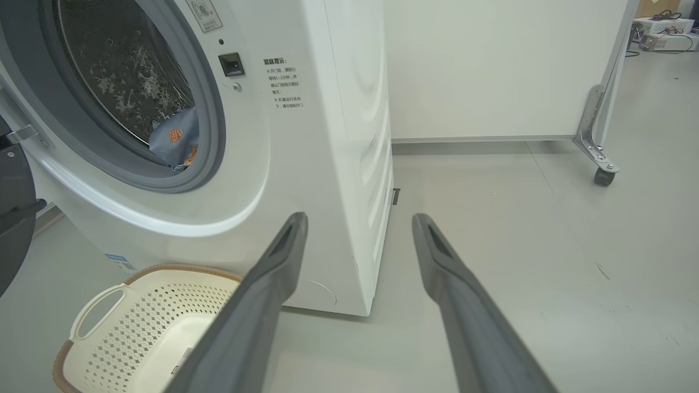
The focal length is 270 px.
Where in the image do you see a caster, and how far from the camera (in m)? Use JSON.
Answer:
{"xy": [602, 176], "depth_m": 0.708}

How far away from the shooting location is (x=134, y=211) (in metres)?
0.456

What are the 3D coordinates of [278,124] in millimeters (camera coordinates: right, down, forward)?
(-72, -72, 273)

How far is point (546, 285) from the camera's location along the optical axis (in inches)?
20.29

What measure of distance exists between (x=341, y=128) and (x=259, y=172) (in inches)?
4.77

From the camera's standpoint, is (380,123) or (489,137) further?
(489,137)

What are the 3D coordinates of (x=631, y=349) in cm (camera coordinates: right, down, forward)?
(46.0, 25.2, 40.0)

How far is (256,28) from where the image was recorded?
22.1cm

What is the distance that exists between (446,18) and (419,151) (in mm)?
443

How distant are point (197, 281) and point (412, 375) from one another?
0.416m

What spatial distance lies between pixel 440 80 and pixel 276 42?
0.693m

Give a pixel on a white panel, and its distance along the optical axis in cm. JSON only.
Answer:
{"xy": [491, 66], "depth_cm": 74.0}

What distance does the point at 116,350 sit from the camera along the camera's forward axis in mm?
450

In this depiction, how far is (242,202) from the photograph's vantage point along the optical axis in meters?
0.381

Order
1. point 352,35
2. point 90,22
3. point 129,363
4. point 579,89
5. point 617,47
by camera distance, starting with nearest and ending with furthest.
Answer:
point 352,35
point 90,22
point 129,363
point 617,47
point 579,89

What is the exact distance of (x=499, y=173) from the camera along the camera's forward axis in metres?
0.833

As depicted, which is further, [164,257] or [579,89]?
[579,89]

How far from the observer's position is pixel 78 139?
38.2cm

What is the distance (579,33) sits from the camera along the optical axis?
647 millimetres
